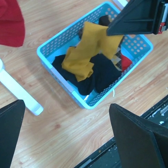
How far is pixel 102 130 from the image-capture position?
1.486ft

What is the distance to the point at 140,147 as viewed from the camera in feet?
0.292

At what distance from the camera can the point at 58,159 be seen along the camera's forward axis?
39.5 centimetres

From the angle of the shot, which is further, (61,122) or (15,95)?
(61,122)

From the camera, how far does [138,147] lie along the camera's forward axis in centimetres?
9.1

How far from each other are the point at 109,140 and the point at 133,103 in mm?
141

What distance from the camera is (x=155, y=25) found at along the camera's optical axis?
28.4cm

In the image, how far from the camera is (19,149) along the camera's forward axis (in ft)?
1.223

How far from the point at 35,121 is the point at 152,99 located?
15.17 inches

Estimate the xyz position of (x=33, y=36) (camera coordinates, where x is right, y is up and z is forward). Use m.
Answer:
(-0.162, 0.153, 0.470)

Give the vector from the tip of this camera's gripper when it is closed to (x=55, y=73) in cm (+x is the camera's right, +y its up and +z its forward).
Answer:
(-5.4, 4.6, 22.2)

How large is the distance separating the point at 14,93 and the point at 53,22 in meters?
0.275

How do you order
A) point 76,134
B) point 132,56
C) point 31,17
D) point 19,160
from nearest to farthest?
point 19,160 < point 76,134 < point 31,17 < point 132,56

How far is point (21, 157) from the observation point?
0.370 meters

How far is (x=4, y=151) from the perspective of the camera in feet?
0.320

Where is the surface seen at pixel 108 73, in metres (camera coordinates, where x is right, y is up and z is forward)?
(0.066, 0.028, 0.430)

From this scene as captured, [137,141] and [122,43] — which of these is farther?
[122,43]

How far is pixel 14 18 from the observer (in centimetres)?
19.1

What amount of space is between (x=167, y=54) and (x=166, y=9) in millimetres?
386

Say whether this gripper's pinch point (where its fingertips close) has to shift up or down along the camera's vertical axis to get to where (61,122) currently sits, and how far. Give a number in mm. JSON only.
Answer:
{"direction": "down", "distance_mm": 89}

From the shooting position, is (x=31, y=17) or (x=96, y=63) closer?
(x=96, y=63)

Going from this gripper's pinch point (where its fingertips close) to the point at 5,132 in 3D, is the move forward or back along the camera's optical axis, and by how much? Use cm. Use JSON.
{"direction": "back", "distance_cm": 4.8}

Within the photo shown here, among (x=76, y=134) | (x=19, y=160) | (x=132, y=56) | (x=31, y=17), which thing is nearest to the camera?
(x=19, y=160)

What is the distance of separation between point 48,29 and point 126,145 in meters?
0.469

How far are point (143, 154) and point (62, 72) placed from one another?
1.233 ft

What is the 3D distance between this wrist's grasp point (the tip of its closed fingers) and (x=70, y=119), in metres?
0.298

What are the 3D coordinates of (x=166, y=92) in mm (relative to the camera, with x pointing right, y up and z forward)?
(281, -29, 557)
